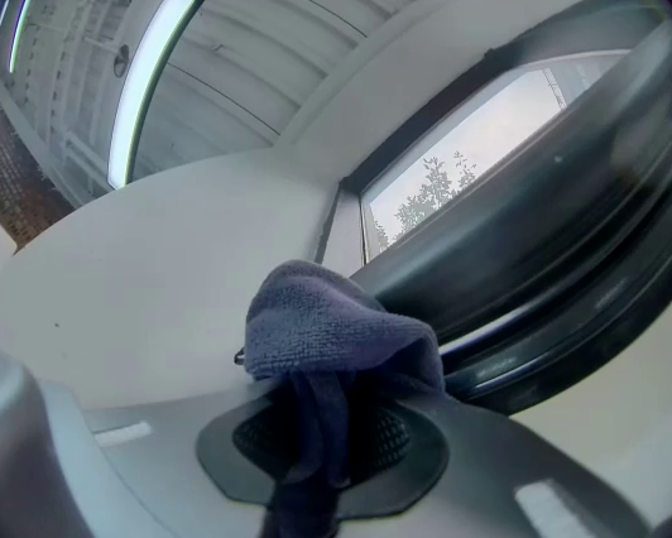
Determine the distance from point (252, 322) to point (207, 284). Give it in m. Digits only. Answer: 0.129
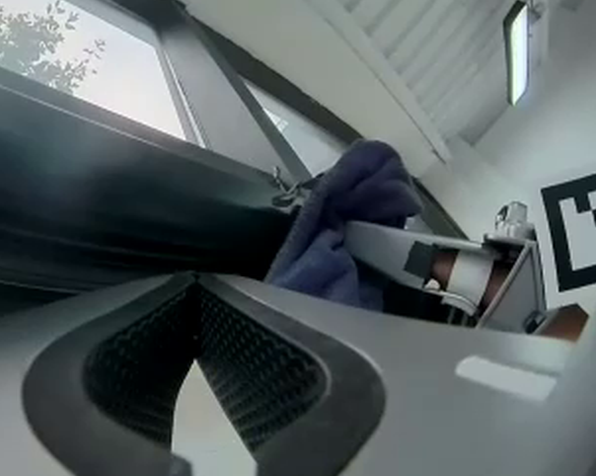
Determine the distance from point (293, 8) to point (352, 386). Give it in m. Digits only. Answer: 1.229
